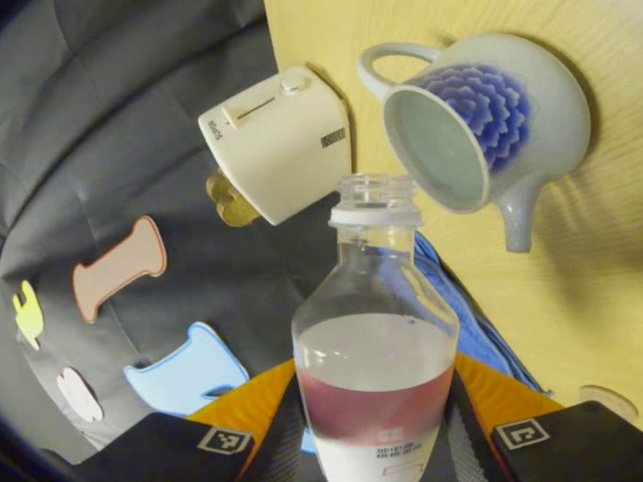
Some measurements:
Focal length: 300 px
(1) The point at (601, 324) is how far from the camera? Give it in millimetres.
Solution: 150
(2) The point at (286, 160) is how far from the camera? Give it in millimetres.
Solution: 327
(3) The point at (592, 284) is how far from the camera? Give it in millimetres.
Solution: 145
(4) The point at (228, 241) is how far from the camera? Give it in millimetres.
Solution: 521
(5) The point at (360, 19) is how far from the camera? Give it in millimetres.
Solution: 169
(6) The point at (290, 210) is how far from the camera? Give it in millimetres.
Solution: 434
